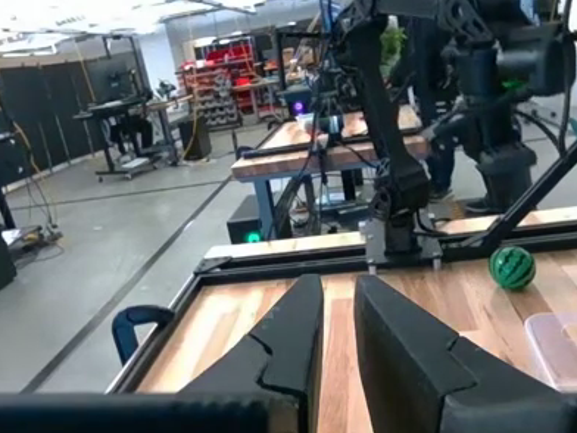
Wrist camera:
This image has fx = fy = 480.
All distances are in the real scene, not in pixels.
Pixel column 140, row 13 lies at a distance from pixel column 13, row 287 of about 3.13 metres.
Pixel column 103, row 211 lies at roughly 4.67 metres from the camera.
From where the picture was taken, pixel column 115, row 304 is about 2.79 metres away.
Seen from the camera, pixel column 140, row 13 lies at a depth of 5.00 metres.
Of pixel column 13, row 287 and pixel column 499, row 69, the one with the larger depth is pixel column 13, row 287.
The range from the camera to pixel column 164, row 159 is 5.76 metres.
